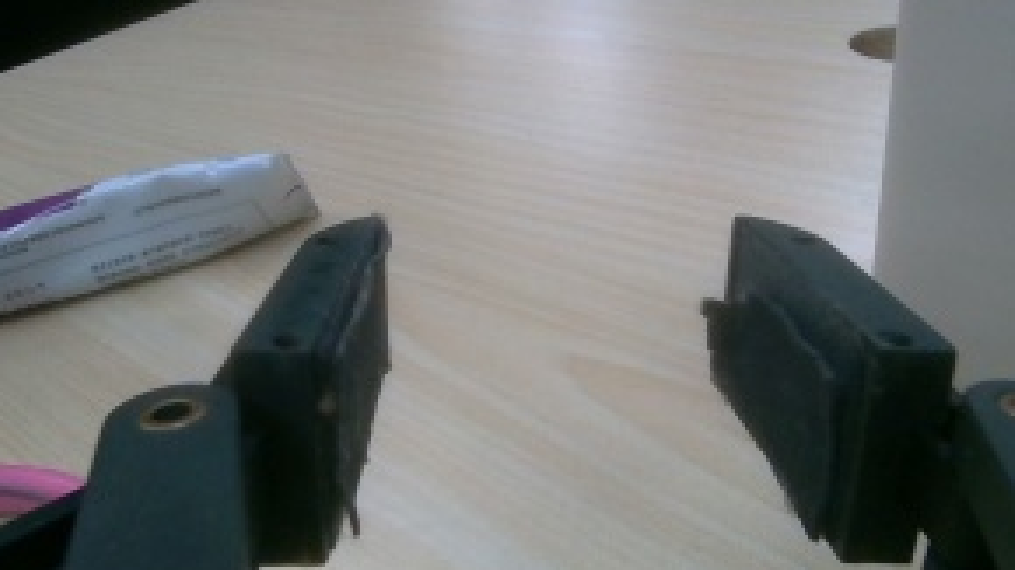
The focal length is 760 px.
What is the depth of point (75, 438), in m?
0.209
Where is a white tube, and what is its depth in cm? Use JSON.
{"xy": [96, 236], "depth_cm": 26.3}
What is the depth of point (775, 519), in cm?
15.7
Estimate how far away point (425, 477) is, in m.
0.179
